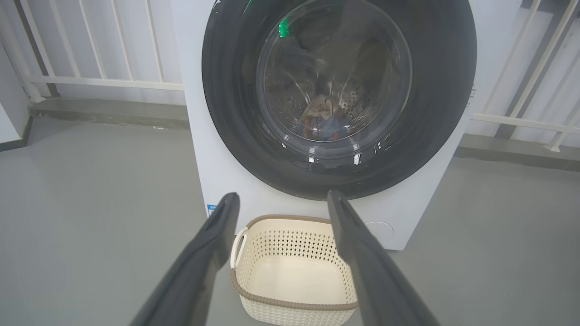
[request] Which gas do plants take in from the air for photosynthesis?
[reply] Carbon dioxide
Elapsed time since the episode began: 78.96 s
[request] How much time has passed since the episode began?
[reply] 78.96 seconds
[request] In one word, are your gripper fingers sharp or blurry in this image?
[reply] Blurry
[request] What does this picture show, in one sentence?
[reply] It shows an empty cream basket on a grey floor in front of a white front-loading washing machine, with two dark gripper fingers in the foreground.
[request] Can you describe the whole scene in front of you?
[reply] A white front-loading washing machine with a big dark round door stands on a grey floor, with some items visible through the glass. An empty cream basket with a brown rim sits in front of it, between my two dark gripper fingers. White railings run along the wall behind the machine on both sides.
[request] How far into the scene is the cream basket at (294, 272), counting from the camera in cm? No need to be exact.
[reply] 57 centimeters
